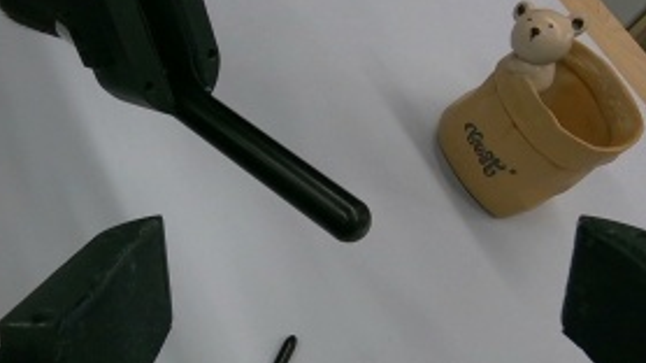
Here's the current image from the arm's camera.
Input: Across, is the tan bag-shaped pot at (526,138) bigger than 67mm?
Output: Yes
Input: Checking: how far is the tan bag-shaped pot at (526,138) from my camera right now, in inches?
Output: 10in
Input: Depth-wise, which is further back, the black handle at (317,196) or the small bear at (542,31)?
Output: The small bear
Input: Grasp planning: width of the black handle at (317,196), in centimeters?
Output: 1cm
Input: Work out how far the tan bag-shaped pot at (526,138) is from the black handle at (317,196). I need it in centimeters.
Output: 16cm
